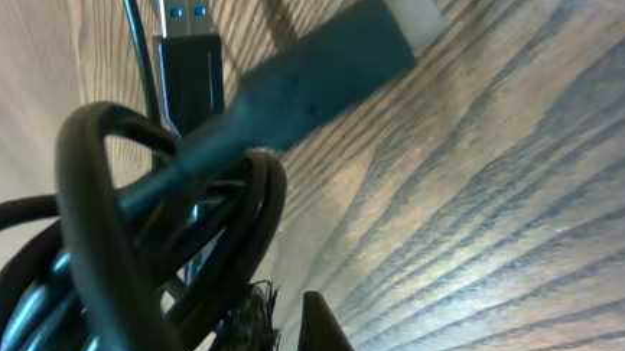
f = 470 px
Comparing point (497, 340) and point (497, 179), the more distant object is point (497, 340).
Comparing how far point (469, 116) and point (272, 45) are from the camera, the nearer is point (469, 116).
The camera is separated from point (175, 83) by 0.13 m.
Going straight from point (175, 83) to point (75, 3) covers 0.14 m.
